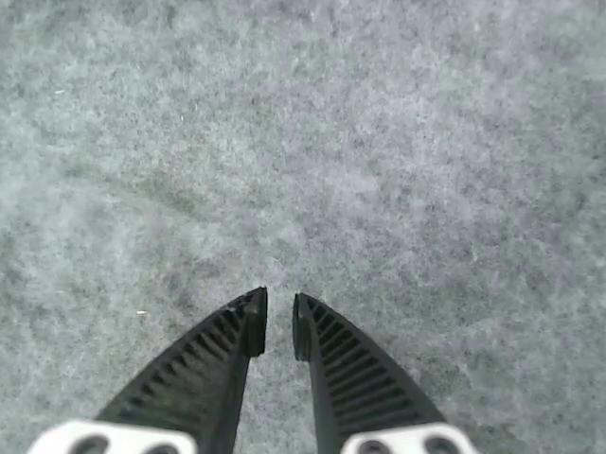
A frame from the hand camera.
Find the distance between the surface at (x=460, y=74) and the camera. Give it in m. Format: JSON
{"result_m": 0.190}
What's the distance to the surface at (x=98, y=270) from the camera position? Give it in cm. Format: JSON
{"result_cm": 18.1}
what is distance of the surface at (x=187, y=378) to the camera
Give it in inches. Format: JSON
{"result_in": 3.7}
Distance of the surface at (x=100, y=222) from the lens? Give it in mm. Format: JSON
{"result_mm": 184}
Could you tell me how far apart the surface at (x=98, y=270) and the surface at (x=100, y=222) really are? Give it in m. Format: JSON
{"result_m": 0.020}
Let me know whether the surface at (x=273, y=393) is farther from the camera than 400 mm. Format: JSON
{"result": false}
